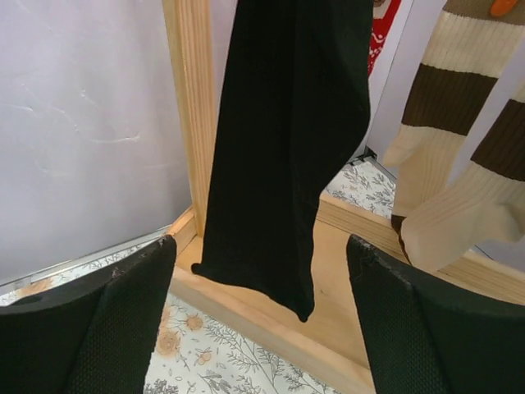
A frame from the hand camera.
> Taking the brown-and-beige striped sock near [471, 47] as zero, is the gripper's sideways error toward the camera's right or left?
(1) left
(2) right
1
> Panning which way, left or right, would be sensible if you want the brown-and-beige striped sock near [471, 47] centred in the shot?
(1) left
(2) right
2
